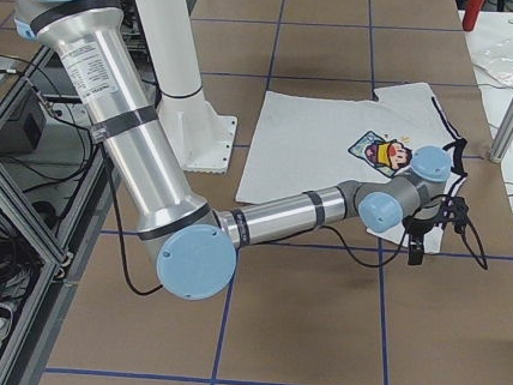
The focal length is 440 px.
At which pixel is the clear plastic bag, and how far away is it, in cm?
(507, 59), 197.1 cm
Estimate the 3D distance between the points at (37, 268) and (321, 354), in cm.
162.1
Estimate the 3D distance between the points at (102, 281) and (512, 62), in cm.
188.5
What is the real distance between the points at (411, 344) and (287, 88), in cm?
108.9
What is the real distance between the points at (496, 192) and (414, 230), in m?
0.542
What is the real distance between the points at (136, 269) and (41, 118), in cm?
193.1
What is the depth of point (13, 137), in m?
2.414
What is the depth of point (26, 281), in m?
2.025
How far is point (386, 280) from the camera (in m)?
1.181
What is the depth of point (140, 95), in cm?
60.2
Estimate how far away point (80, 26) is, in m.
0.548
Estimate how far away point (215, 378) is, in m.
1.028
